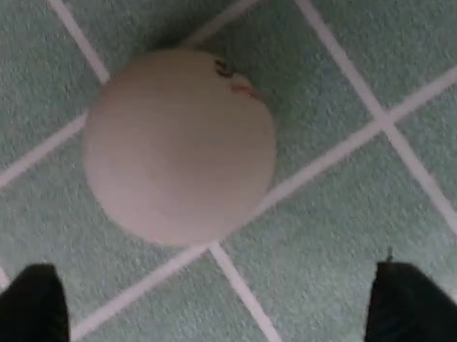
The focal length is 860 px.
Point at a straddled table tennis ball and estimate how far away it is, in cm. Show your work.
Position in the image: (178, 135)
Edges: (179, 50), (179, 245)
Apparent size = 245 - 50 = 195 px
Physical size ~ 3.9 cm
Distance = focal length * physical size / apparent size = 860 * 3.9 / 195 = 17.2 cm
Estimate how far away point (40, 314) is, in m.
0.101
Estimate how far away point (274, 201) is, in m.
0.195
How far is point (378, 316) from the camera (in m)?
0.108
